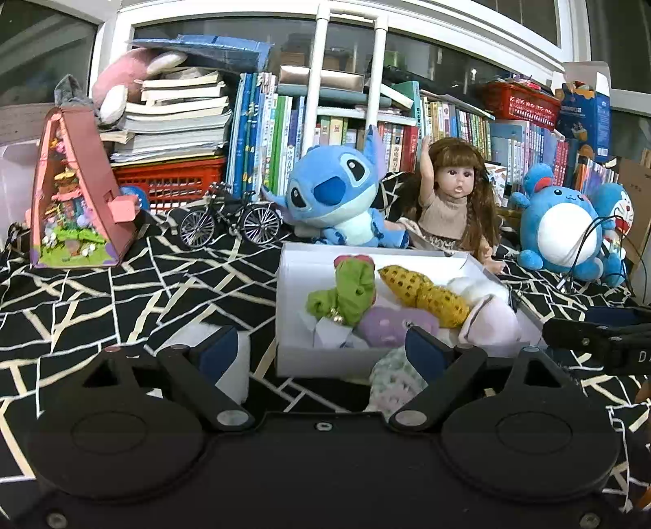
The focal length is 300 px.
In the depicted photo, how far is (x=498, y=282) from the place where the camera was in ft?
1.235

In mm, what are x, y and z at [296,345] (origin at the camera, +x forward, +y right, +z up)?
(232, -21, -70)

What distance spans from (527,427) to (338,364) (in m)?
0.201

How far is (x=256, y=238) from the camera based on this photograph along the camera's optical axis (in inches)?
20.37

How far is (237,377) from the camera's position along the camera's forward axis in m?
0.188

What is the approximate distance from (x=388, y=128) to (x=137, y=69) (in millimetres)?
506

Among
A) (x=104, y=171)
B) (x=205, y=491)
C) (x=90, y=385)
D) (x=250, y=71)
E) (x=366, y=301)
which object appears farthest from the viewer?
(x=250, y=71)

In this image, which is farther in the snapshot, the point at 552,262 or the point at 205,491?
the point at 552,262

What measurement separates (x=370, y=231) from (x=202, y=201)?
284 millimetres

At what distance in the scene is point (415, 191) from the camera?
0.544 m

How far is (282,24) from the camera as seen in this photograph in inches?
23.78

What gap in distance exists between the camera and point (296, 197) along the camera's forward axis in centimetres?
45.7

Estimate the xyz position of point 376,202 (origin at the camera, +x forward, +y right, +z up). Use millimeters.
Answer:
(578, 102, 106)

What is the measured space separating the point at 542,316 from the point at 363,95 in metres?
0.493

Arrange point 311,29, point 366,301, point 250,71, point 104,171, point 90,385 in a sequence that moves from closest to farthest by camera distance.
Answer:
point 90,385 → point 366,301 → point 104,171 → point 250,71 → point 311,29

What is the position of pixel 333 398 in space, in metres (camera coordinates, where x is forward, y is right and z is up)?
(0.227, 0.008, -0.114)

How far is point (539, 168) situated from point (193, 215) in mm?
688

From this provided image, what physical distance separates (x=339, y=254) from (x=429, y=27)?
68.1 centimetres

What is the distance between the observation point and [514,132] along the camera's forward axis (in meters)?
0.602

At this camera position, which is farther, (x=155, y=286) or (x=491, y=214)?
(x=491, y=214)

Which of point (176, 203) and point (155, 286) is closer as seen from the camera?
point (155, 286)

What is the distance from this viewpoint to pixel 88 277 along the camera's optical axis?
33.8 cm

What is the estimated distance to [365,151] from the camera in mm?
492
